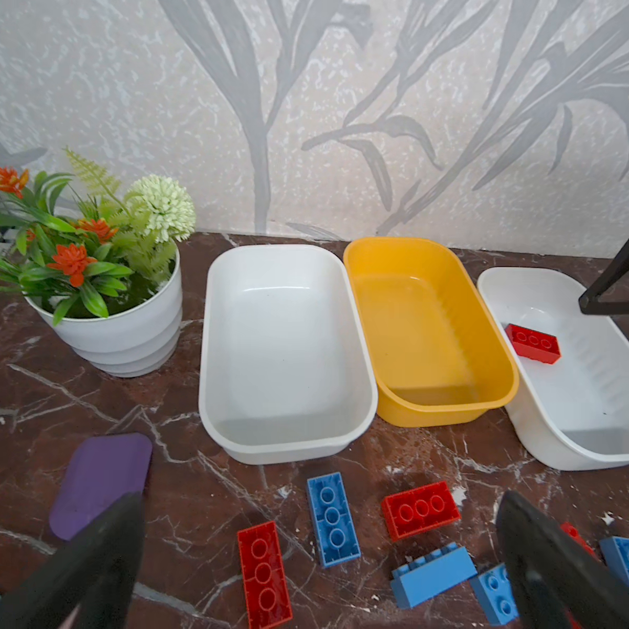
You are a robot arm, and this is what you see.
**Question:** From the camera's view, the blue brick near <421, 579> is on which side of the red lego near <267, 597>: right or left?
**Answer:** right

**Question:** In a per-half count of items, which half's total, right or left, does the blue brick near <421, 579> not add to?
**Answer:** left

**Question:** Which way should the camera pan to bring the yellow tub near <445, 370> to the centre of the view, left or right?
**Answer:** right

